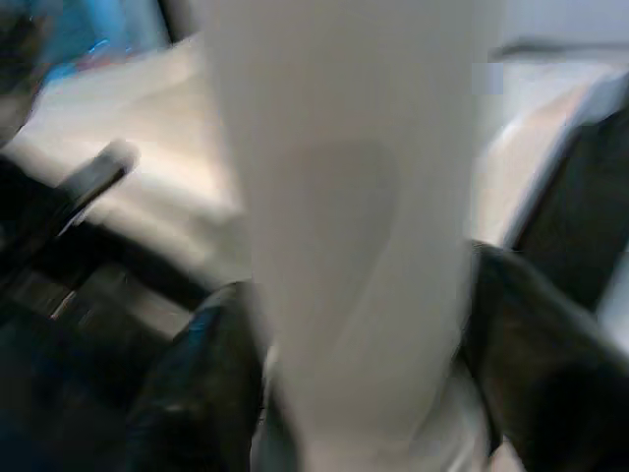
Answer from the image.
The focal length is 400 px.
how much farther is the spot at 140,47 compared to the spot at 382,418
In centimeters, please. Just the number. 76.8
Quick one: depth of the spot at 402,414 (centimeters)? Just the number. 6.8
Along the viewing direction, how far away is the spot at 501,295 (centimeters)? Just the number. 6.4
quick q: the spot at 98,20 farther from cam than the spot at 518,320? Yep.
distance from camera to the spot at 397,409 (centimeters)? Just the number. 6.7
